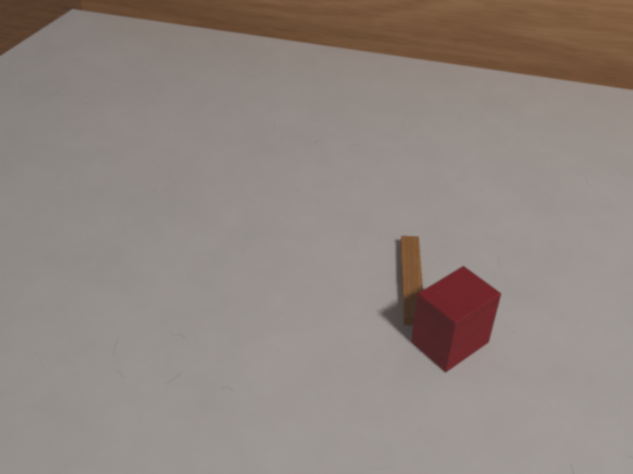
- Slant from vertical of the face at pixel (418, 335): 0°
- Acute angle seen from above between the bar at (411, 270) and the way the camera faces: 4°
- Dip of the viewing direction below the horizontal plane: 41°
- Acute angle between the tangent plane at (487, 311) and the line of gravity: 0°
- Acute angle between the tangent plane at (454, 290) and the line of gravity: 90°
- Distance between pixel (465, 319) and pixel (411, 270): 5 in
